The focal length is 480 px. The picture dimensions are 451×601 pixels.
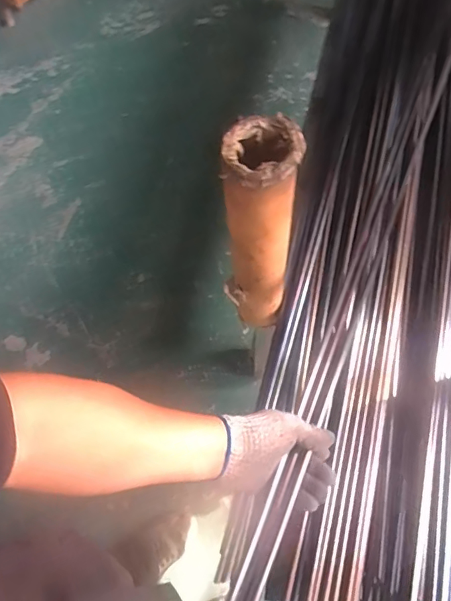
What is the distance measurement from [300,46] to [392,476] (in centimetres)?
182.9

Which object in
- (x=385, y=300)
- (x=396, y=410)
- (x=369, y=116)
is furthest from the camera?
(x=369, y=116)

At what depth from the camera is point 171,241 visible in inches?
67.76

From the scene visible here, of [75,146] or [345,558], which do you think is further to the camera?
[75,146]

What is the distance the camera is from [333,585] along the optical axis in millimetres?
728

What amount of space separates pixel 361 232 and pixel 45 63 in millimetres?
1754

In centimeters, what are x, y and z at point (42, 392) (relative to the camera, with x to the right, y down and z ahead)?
(-16.0, 8.0, 41.9)

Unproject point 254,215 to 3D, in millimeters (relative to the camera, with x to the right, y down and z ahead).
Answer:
(36, -105, 596)

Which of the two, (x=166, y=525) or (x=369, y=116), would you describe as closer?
(x=369, y=116)

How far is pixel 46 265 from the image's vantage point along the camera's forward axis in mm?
1733

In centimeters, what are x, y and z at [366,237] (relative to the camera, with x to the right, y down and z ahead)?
(29.3, -13.2, 99.7)

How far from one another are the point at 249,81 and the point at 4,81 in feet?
3.496

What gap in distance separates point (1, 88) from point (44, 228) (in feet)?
2.532

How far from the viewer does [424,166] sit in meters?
1.026

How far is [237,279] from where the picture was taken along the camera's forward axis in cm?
80.4

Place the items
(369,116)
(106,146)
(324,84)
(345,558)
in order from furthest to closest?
(106,146) > (324,84) > (369,116) > (345,558)

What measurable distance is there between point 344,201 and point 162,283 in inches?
31.76

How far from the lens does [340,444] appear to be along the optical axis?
81.8 cm

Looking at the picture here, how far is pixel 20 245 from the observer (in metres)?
1.756

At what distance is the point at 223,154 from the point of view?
0.555 meters

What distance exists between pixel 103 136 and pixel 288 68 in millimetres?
825

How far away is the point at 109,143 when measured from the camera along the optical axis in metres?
1.936
